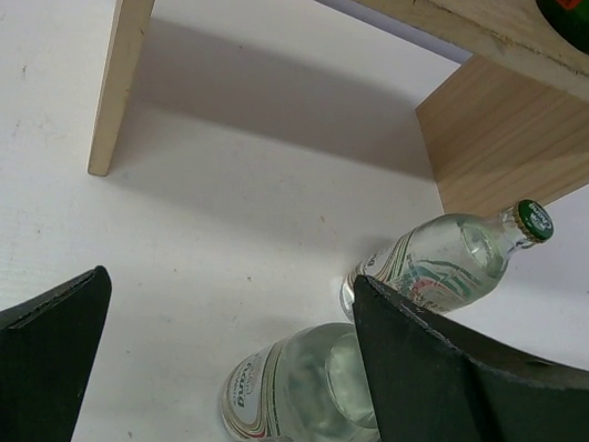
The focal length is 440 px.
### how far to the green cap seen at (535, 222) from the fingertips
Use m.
roughly 0.203 metres

